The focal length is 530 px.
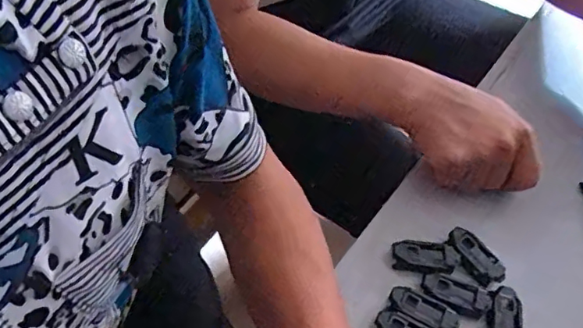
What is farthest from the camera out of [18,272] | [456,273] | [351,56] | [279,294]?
[351,56]

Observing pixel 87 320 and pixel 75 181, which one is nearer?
pixel 75 181

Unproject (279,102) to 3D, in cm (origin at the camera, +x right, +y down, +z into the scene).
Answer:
(-1.1, -5.4, 47.9)

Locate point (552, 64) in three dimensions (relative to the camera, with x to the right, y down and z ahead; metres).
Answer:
(0.312, -0.119, 0.661)

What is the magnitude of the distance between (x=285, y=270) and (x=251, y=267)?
0.030 meters

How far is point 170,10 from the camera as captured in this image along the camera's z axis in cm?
26.2

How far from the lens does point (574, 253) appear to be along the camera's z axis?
449mm

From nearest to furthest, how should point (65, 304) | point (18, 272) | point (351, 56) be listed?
point (18, 272) → point (65, 304) → point (351, 56)

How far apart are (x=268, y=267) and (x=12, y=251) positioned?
15.2 centimetres

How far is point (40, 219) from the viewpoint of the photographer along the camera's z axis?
0.748 ft

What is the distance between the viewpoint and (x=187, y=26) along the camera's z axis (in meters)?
0.269

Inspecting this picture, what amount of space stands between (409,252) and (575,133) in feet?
0.754

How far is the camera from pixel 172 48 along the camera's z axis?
268mm

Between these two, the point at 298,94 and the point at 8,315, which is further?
the point at 298,94

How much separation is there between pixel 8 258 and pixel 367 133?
0.303m

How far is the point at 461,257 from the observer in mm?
414

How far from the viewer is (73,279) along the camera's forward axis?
249 millimetres

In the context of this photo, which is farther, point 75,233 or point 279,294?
point 279,294

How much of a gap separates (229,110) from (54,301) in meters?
0.140

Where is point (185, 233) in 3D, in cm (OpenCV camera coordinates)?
(-11.1, 7.3, 54.7)

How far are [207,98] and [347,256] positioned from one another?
18.9 centimetres

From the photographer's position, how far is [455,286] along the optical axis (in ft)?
1.310

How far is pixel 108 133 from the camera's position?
0.802ft
